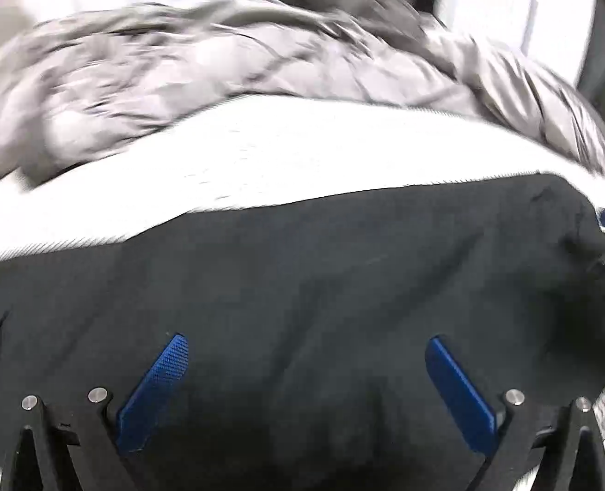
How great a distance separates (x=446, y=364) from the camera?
8.9cm

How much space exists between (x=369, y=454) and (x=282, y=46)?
655mm

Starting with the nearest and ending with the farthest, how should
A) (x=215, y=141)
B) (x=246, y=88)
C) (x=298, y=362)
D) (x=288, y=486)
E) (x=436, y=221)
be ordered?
1. (x=288, y=486)
2. (x=298, y=362)
3. (x=436, y=221)
4. (x=215, y=141)
5. (x=246, y=88)

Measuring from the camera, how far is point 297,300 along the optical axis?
0.182 m

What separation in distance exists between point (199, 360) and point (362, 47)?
62.6 centimetres

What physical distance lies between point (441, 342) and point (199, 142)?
1.378 feet

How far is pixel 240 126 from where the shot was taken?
0.439 meters

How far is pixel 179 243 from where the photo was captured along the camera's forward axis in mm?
221

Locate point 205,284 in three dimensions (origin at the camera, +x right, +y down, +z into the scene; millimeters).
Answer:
(-69, 27, 193)

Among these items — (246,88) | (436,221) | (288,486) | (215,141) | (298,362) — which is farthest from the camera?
(246,88)

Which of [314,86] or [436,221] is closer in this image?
[436,221]

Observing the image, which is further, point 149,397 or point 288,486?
point 288,486

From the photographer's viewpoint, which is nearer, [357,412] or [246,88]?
[357,412]

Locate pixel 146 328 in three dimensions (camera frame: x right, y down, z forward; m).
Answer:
(-0.109, 0.057, 0.173)

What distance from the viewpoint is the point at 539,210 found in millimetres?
282

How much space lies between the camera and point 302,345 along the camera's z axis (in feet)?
0.528

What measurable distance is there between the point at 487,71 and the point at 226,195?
24.51 inches

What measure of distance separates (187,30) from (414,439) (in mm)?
826

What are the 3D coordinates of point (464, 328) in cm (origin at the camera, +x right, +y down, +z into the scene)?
(11.1, 5.5, 16.7)

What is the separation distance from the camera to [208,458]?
0.387 feet

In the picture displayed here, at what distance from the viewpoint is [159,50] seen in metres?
0.478

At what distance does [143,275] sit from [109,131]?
359 mm

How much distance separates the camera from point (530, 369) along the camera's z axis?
142 mm
